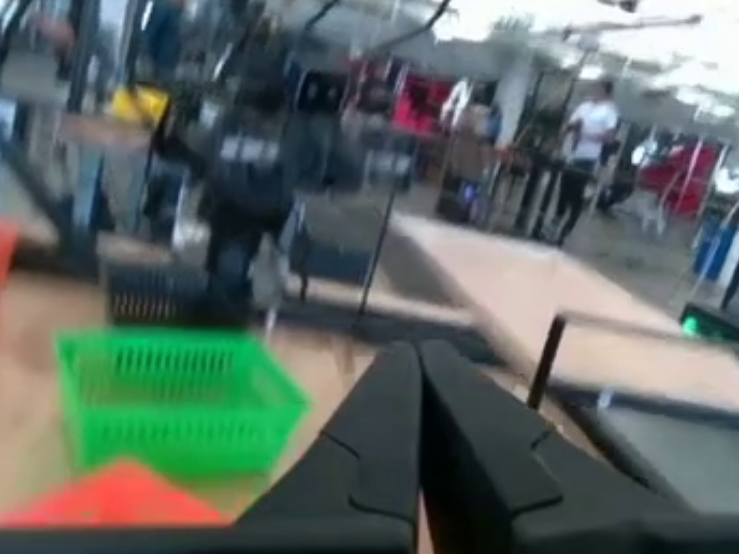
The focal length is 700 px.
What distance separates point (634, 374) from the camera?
393 millimetres

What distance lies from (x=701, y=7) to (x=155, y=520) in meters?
4.565

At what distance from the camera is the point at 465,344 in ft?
2.701

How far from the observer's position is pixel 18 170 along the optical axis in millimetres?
694

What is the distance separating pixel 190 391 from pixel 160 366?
0.033 m

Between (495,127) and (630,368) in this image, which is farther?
(495,127)

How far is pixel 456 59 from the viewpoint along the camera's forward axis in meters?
4.224

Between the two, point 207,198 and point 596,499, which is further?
point 207,198

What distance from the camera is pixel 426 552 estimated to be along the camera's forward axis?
0.442 m

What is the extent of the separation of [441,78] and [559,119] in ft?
2.511

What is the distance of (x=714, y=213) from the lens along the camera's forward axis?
4.171m

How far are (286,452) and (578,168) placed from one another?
13.238 feet

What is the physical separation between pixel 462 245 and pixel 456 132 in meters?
3.690

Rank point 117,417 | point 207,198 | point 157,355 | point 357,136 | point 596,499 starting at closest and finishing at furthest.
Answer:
point 596,499 → point 117,417 → point 157,355 → point 357,136 → point 207,198

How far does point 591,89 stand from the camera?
4159mm

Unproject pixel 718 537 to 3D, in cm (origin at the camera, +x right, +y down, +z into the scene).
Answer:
(1.8, 1.3, 3.6)

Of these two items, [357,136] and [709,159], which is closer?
[357,136]

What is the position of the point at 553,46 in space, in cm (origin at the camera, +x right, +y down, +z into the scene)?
(111.2, -140.1, 415.1)

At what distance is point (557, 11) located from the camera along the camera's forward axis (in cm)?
411.3

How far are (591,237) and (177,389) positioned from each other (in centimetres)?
406.7

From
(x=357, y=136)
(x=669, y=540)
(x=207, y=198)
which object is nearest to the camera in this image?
(x=669, y=540)

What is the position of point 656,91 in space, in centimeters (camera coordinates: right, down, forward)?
(171.2, -111.3, 410.8)

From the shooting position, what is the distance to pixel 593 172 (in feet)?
13.869
